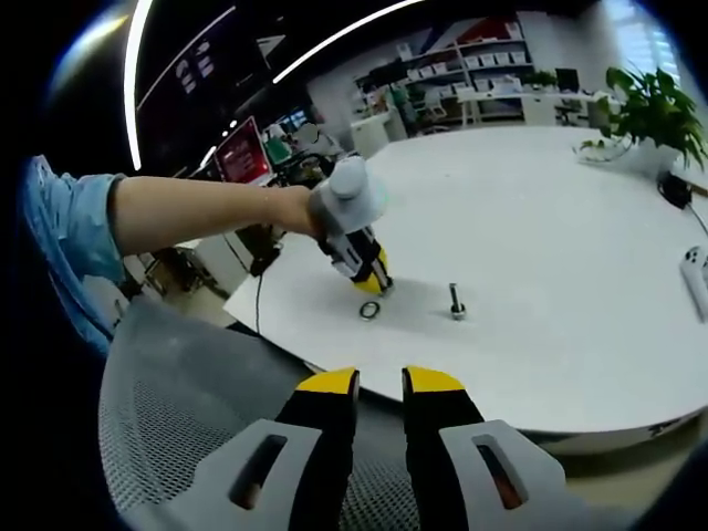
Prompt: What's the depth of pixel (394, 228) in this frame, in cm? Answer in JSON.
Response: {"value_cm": 51.8}

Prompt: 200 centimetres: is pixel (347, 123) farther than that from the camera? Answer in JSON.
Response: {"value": true}

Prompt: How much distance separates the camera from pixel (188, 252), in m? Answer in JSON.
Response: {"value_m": 2.234}

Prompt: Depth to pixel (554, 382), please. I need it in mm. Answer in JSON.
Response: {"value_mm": 171}

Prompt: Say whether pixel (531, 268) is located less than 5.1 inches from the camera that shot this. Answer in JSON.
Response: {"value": false}

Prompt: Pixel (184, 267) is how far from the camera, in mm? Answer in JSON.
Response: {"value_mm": 3506}

